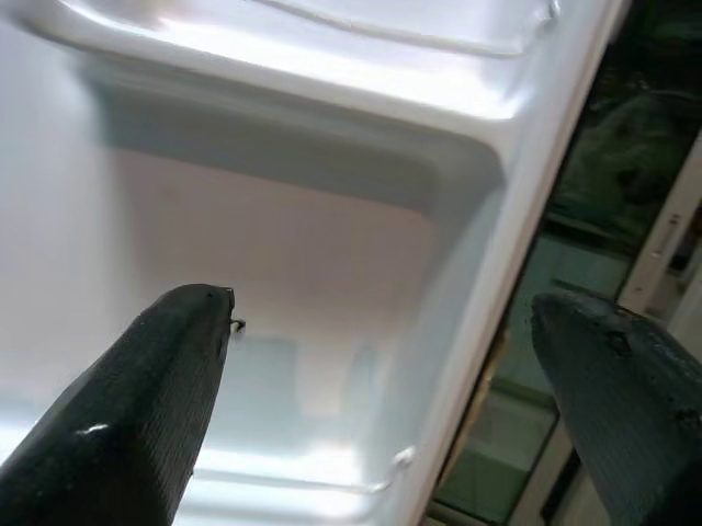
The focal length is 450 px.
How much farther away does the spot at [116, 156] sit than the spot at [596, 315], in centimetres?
15.0

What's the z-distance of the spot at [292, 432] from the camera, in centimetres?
29.1

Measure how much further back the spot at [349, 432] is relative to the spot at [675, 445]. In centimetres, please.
22.9

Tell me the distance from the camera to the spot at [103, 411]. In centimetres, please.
5.7

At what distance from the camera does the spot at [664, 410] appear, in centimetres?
6.2

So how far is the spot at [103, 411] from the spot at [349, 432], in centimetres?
25.5

